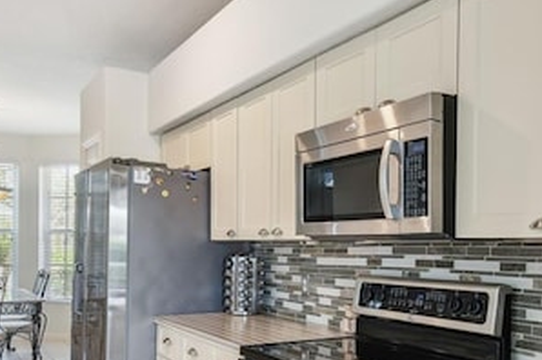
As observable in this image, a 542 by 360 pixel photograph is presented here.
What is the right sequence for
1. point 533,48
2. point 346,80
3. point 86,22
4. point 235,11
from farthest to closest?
point 86,22
point 235,11
point 346,80
point 533,48

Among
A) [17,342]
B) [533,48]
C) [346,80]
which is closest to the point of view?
[533,48]

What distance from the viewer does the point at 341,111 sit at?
88.4 inches

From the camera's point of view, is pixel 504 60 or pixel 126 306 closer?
pixel 504 60

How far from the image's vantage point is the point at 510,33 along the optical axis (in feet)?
5.20

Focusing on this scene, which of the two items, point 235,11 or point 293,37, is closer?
point 293,37

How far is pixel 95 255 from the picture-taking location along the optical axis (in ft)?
10.4

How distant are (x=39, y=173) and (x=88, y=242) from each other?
4.53m

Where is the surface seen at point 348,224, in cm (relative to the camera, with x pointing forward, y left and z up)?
(206, -29, -17)

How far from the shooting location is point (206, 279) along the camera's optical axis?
3.25m

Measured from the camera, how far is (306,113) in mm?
2460

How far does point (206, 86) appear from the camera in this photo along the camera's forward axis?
3145 mm

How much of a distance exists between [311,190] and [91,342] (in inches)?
68.7

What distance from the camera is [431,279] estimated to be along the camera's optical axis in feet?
7.07

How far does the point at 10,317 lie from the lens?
6.00 m

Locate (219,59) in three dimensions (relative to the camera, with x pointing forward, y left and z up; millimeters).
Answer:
(3020, 262, 612)

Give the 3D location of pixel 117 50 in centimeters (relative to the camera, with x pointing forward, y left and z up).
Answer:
(406, 105, 88)

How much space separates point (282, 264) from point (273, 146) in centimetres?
78

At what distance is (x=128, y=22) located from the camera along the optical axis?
3.56 metres

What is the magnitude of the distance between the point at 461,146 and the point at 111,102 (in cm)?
281

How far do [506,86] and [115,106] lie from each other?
9.60 ft

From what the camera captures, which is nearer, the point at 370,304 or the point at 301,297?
the point at 370,304

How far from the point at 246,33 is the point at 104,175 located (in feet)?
3.56
